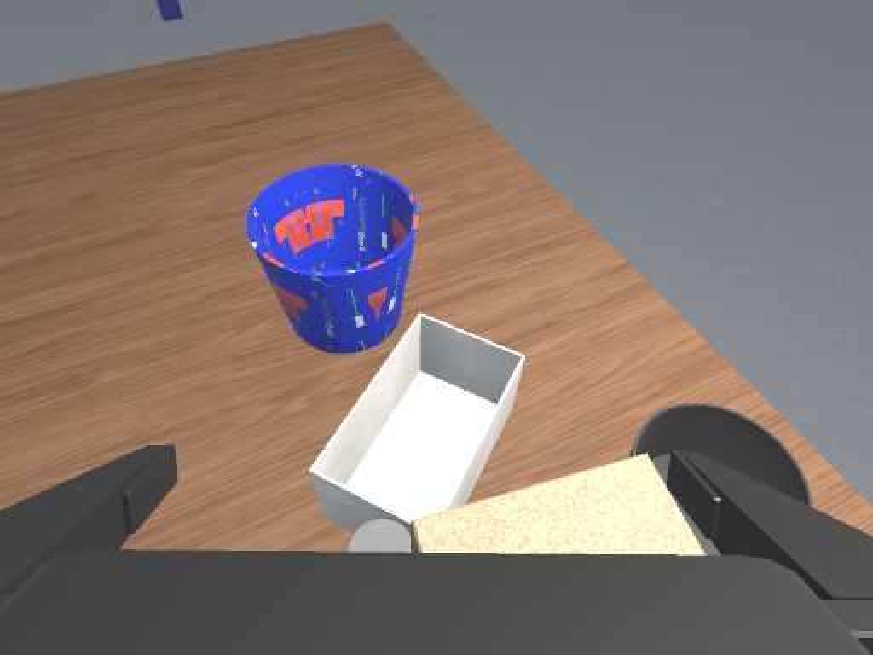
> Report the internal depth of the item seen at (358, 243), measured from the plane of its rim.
4 inches.
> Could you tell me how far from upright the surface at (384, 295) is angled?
8°.
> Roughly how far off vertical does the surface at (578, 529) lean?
90°.
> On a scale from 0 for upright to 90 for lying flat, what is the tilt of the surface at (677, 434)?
15°.
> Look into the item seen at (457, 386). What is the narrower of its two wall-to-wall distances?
3 inches.
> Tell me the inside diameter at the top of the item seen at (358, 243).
5 inches.
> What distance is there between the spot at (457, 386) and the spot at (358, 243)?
6 inches.
